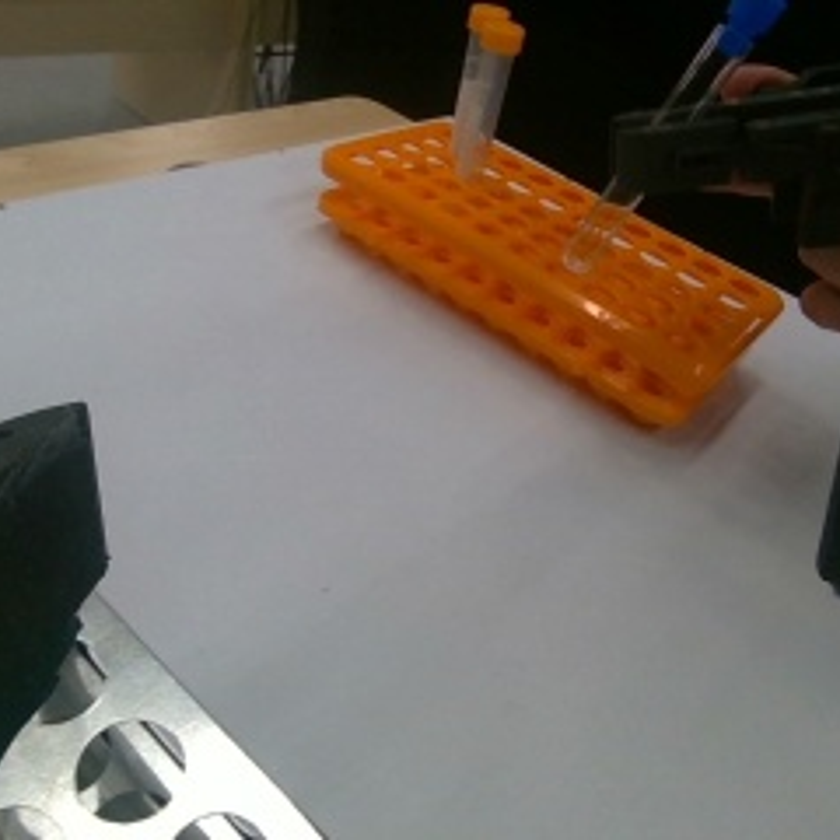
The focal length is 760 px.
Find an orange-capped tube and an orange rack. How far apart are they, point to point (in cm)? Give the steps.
Orange-capped tube: at (484, 89), depth: about 40.0 cm
Orange rack: at (551, 264), depth: about 37.7 cm
Difference in the image plane: about 10.2 cm
Depth difference = 40.0 - 37.7 = 2.3 cm
Total distance = sqrt(difference in the image plane^2 + depth difference^2) = sqrt(10.2^2 + 2.3^2) = 10.5 cm
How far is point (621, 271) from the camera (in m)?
0.39
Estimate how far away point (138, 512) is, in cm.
27.0
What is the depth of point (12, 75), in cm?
211.3
